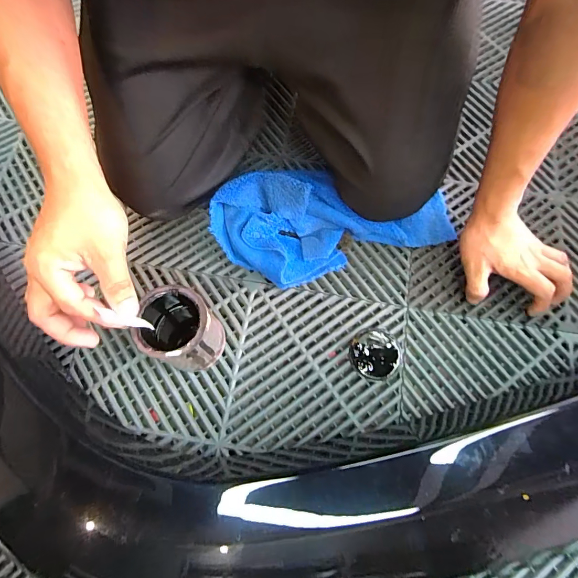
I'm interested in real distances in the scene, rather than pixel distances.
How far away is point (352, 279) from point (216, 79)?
0.919ft

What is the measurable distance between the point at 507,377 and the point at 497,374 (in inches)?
0.51

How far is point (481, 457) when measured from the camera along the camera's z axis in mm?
332

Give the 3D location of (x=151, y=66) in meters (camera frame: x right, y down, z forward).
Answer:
(-0.136, -0.219, 0.370)

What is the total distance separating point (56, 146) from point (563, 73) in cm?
40.3

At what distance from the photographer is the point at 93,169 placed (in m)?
0.305

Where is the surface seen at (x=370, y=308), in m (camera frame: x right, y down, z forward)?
(0.104, 0.025, 0.479)

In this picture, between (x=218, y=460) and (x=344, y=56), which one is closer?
(x=344, y=56)

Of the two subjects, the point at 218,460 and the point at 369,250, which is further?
the point at 369,250

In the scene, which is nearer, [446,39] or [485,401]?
[446,39]

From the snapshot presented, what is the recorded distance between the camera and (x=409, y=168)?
0.408 meters

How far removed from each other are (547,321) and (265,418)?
1.234ft

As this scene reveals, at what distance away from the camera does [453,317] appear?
475 millimetres

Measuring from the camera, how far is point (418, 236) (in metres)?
0.498

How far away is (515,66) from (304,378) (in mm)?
373

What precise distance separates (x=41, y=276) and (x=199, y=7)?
28.5 centimetres

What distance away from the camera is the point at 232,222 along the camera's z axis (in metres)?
0.466

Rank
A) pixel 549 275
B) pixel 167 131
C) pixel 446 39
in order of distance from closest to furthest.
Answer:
pixel 446 39, pixel 167 131, pixel 549 275

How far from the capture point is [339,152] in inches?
17.91

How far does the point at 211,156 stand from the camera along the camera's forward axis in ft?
1.457

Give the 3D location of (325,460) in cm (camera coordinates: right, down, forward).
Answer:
(4.2, 19.9, 43.4)

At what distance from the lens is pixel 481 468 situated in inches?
13.08

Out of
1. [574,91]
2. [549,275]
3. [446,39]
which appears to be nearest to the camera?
[574,91]
